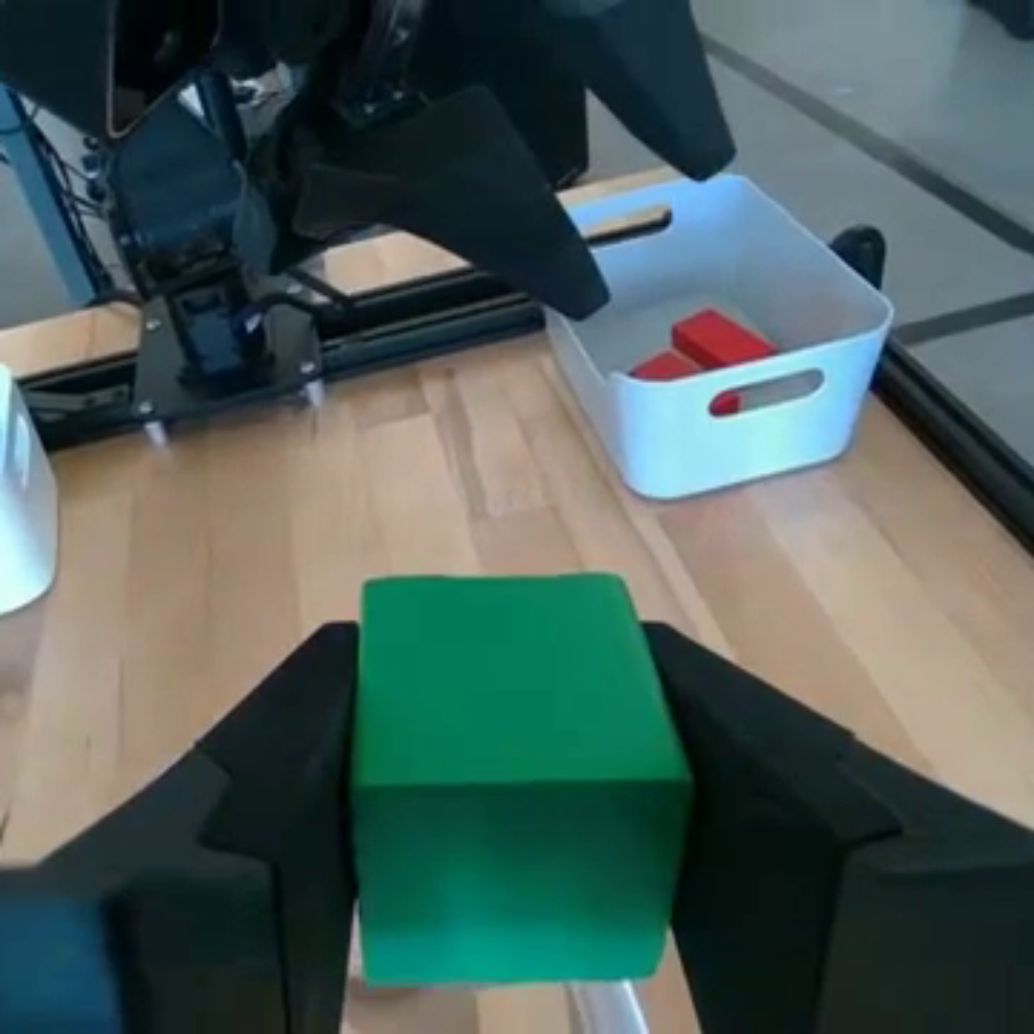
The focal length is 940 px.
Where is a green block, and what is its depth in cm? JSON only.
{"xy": [518, 765], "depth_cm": 8.2}
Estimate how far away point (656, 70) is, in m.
0.18
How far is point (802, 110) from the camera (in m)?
2.63
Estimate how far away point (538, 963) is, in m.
0.09
